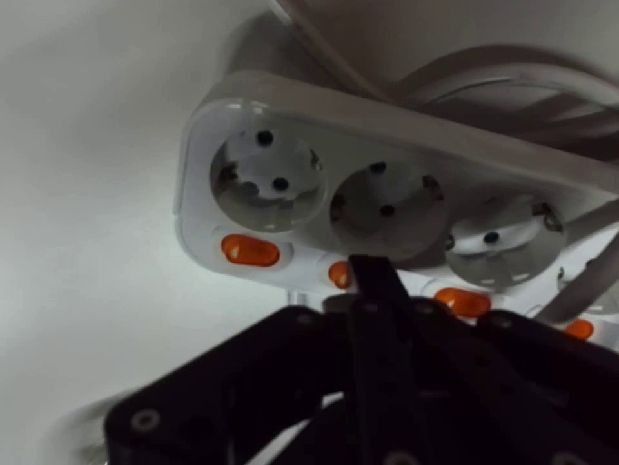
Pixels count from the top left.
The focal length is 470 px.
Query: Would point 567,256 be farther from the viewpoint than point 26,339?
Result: No.
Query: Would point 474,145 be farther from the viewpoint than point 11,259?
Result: No.
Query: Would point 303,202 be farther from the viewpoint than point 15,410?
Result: No.
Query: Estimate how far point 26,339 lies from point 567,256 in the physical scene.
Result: 26.0 cm.
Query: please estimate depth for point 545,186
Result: 15.6 cm.
